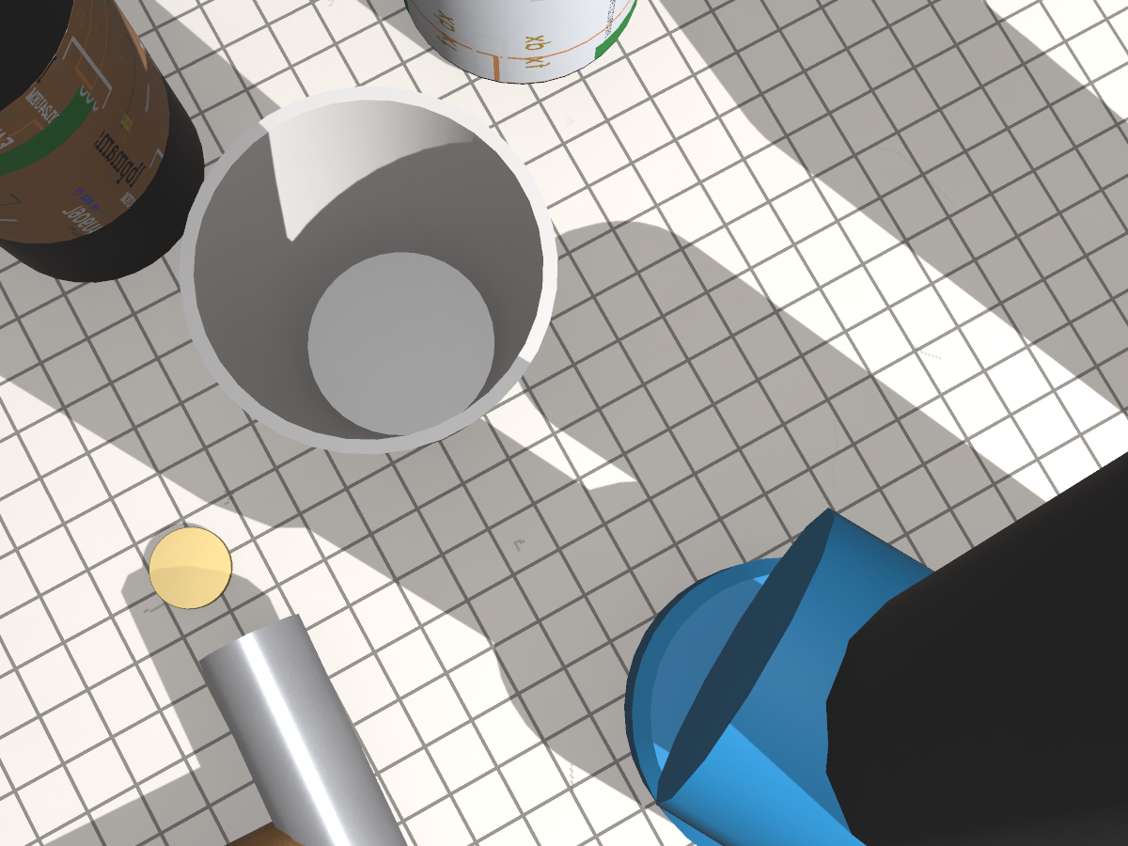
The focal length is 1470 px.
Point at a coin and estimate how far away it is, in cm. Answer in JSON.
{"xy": [190, 568], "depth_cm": 37.7}
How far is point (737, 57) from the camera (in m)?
0.403
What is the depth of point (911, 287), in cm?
39.5
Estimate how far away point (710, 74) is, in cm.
40.2
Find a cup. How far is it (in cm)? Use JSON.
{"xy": [368, 270], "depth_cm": 38.7}
